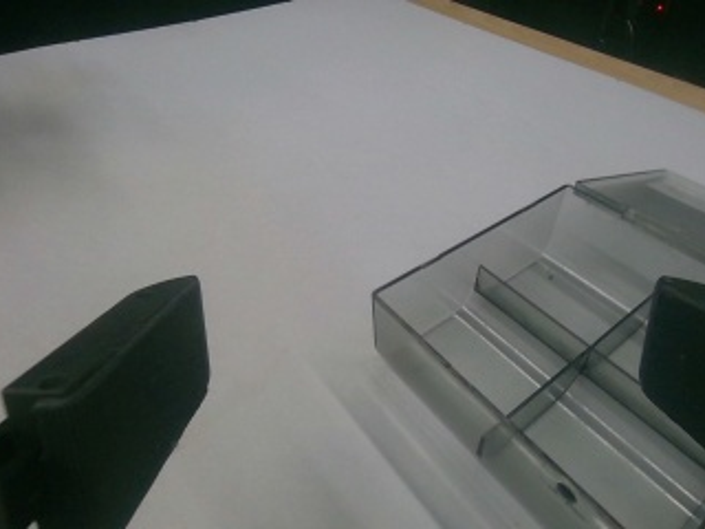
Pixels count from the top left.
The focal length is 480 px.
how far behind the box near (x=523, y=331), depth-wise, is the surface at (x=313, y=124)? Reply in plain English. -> The distance from the camera to the surface at (x=313, y=124) minus the distance to the box near (x=523, y=331) comes out to 16.1 centimetres.
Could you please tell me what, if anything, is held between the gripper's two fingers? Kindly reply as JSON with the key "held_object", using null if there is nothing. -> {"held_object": null}
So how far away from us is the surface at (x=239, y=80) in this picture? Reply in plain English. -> From where the picture was taken, the surface at (x=239, y=80) is about 43.9 centimetres away.
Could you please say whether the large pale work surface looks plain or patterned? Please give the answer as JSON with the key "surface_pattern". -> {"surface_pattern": "plain"}
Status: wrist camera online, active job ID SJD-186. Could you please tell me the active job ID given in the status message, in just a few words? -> Job ID SJD-186
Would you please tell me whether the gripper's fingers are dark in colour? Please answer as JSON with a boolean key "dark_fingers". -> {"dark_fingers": true}
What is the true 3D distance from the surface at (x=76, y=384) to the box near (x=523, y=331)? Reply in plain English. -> Taking depth into account, the surface at (x=76, y=384) and the box near (x=523, y=331) are 19.2 centimetres apart.
